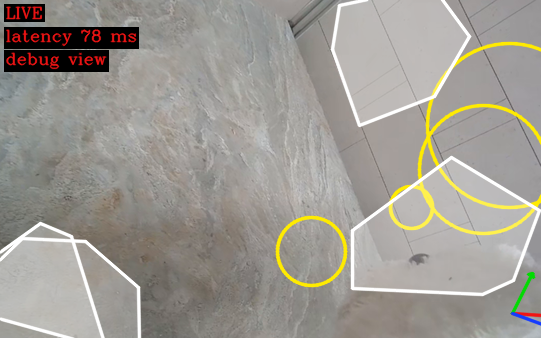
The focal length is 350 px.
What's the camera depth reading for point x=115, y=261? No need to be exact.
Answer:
Roughly 29 centimetres.
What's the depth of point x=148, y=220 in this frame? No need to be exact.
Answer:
Roughly 34 centimetres.
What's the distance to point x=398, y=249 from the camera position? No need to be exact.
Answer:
Roughly 77 centimetres.
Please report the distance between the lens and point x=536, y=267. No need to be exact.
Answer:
Roughly 17 centimetres.
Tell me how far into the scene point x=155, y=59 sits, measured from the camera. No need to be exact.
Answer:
Roughly 45 centimetres.
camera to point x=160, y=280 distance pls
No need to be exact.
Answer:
Roughly 32 centimetres.
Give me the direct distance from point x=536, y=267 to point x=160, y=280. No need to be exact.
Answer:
Roughly 28 centimetres.
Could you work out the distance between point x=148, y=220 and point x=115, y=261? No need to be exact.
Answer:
Roughly 5 centimetres.
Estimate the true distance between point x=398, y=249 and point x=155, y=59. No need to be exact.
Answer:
Roughly 61 centimetres.
